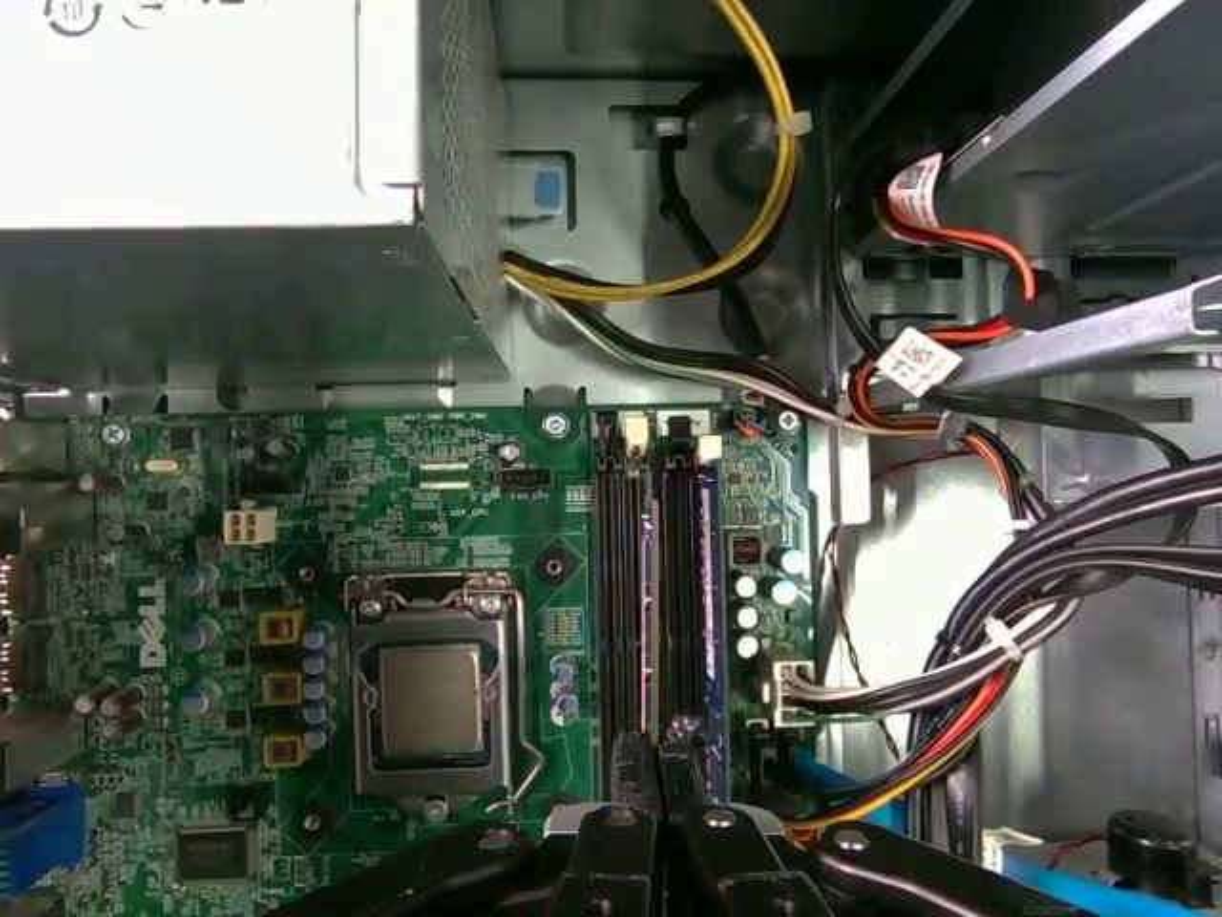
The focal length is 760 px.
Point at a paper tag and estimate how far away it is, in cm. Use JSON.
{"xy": [921, 358], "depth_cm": 16.3}
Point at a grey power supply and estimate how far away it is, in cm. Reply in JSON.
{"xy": [191, 191], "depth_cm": 9.1}
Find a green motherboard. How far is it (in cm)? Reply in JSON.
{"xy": [380, 478], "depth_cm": 23.1}
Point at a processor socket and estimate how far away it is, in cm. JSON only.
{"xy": [428, 696], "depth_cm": 22.5}
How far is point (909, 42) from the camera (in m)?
0.224
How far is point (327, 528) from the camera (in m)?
0.230
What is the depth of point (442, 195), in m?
0.108
